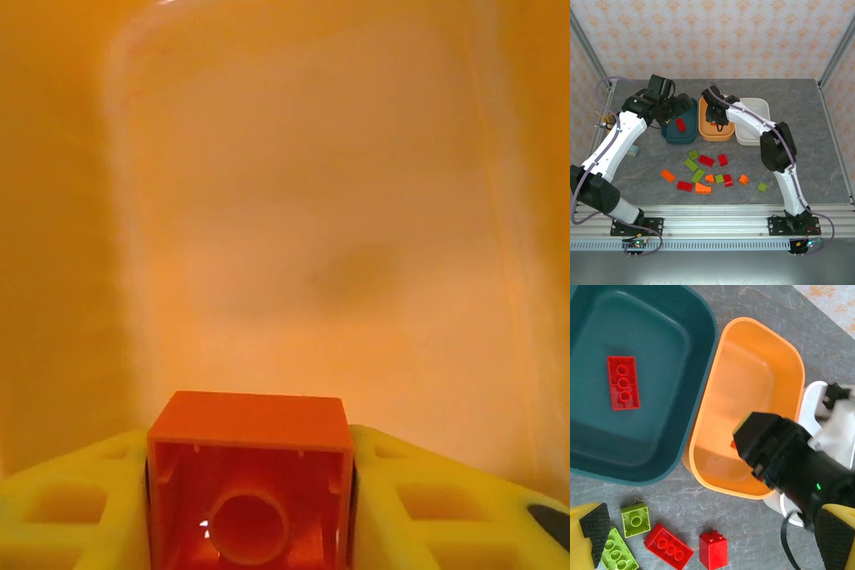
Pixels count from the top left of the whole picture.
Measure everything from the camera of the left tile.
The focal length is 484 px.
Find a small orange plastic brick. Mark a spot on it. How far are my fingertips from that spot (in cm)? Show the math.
Where the fingertips would meet: pixel (256, 451), depth ≈ 9.3 cm
Small orange plastic brick: pixel (249, 440), depth ≈ 7.0 cm
Ahead = object depth − fingertip depth = 7.0 − 9.3 = -2.3 cm
Right of the fingertips ≈ -0.1 cm
Down from the fingertips ≈ -1.0 cm
Distance = √(ahead² + right² + down²) = √((-2.3)² + (-0.1)² + (-1.0)²) = 2.5 cm
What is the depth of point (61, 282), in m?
0.15
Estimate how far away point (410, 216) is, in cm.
15.3
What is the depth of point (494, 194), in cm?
14.7
